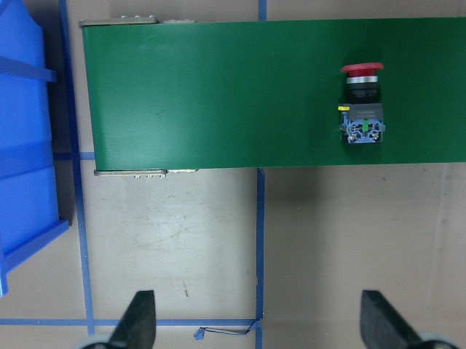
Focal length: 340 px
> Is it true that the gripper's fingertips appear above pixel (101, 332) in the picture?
Yes.
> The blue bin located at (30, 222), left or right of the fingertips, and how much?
Left: 10 inches.
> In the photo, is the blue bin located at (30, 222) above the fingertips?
Yes.
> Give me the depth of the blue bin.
15 inches.
